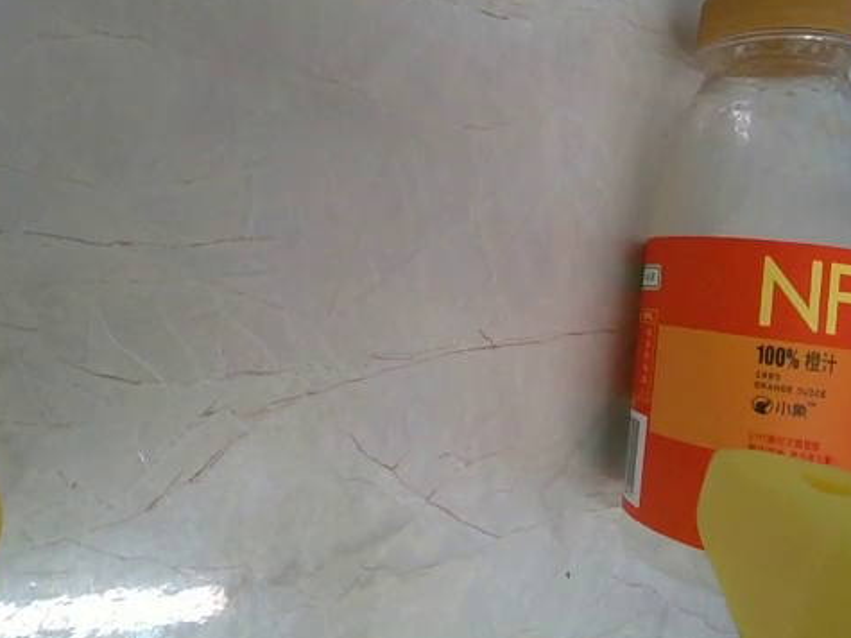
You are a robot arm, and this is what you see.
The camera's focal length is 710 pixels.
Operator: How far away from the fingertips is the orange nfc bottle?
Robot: 12.8 centimetres.
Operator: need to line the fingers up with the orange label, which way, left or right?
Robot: Right.
